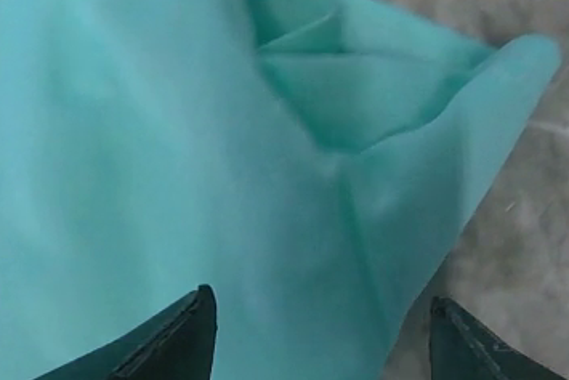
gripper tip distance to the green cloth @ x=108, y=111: 9 cm.
